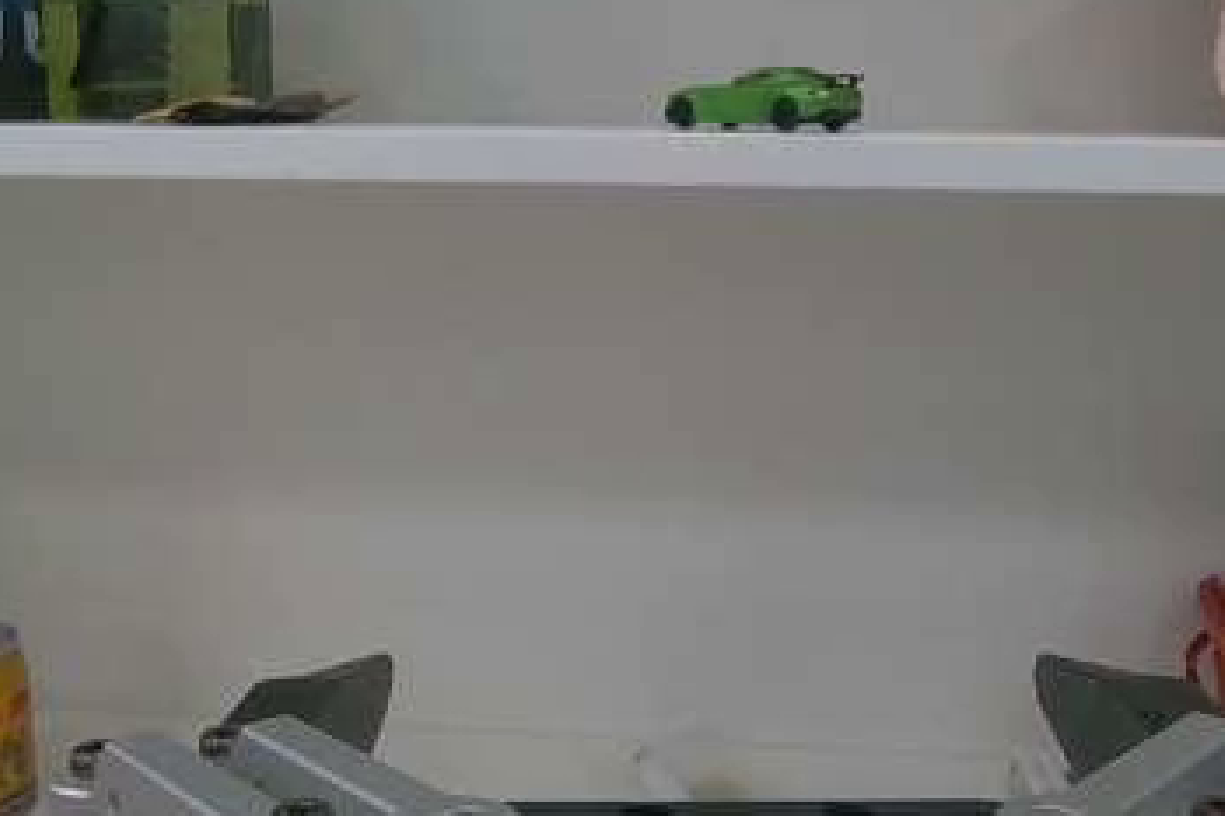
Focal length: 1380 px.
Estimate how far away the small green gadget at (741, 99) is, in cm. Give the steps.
Real size ≈ 8.0 cm
Endpoints: (666, 99), (862, 99)
Size in the image = 862 − 666 = 196 px
Distance from the camera = focal length × real size ÷ size in the image = 1380 × 8.0 ÷ 196 = 56.3 cm
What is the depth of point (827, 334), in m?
0.729
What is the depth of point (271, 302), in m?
0.753
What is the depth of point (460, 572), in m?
0.772
